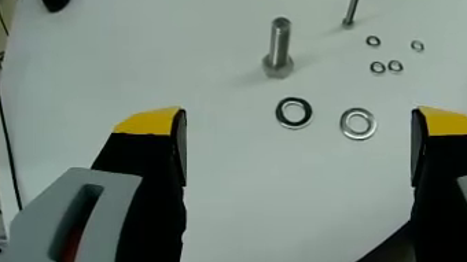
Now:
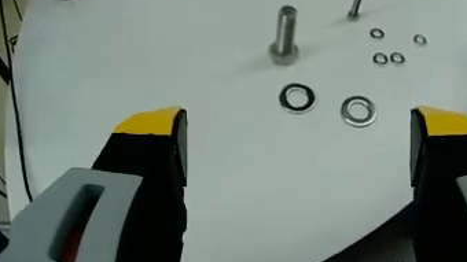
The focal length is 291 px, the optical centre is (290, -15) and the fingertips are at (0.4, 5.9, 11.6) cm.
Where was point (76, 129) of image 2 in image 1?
[66, 144]
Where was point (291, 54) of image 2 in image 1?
[286, 66]
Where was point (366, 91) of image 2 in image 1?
[364, 102]
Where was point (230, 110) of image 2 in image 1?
[224, 126]
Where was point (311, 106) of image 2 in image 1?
[308, 120]
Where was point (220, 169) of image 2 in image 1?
[218, 186]
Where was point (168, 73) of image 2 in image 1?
[159, 86]
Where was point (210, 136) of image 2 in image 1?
[207, 150]
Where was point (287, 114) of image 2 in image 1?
[284, 129]
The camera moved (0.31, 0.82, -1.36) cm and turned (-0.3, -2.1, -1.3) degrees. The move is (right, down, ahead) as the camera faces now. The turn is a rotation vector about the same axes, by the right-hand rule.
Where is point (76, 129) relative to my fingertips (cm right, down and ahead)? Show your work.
Match in image 1: (66, 144)
Lens distortion: too large to triangulate
Estimated depth ≈ 20.5 cm
Right of the camera ≈ -21.3 cm
Down from the camera ≈ 14.3 cm
Offset = (right, down, depth) - fingertips = (-21.3, 14.3, 20.5) - (0.4, 5.9, 11.6) = (-21.7, 8.4, 8.9) cm
Between the fingers? no
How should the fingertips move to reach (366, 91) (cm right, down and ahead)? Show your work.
Match in image 1: (364, 102)
Lens distortion: too large to triangulate
Estimated depth ≈ 29.2 cm
Right of the camera ≈ 8.1 cm
Down from the camera ≈ 11.4 cm
Offset = (right, down, depth) - fingertips = (8.1, 11.4, 29.2) - (0.4, 5.9, 11.6) = (7.7, 5.5, 17.6) cm
Between the fingers? no
